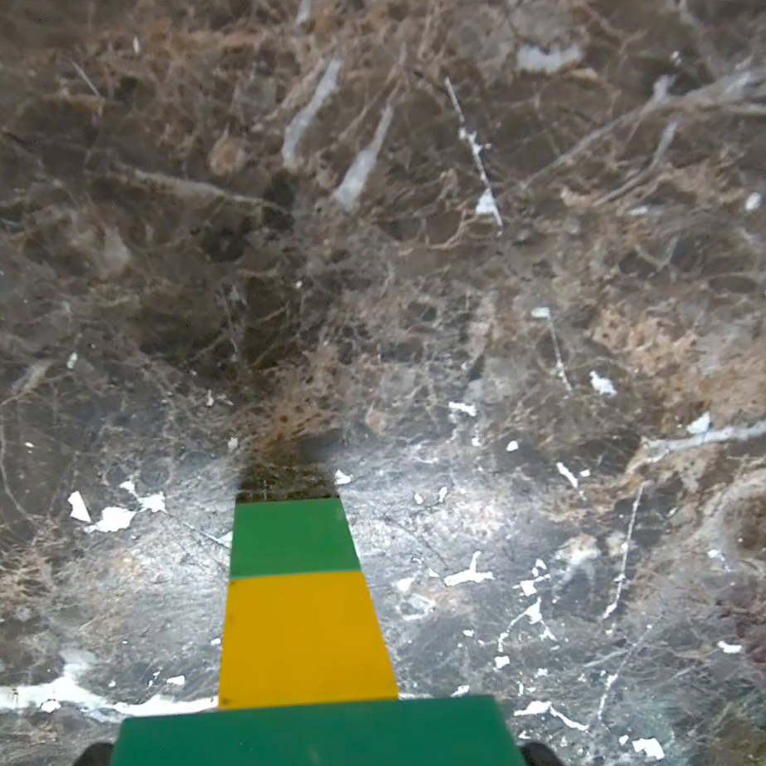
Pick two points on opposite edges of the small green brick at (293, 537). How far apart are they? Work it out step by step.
Physical size ≈ 3.1 cm
Edges: (231, 542), (350, 533)
Apparent size = √((350 - 231)² + (542 - 533)²) = 119 px
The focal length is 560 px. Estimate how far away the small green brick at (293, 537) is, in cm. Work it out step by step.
Depth = focal length · physical size / apparent size = 560 · 3.1 / 119 = 14.6 cm
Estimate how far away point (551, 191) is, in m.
0.144
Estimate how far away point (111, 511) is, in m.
0.162
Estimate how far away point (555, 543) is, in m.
0.180
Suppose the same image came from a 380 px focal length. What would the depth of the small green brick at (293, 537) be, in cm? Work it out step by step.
Depth = focal length · physical size / apparent size = 380 · 3.1 / 119 = 9.9 cm
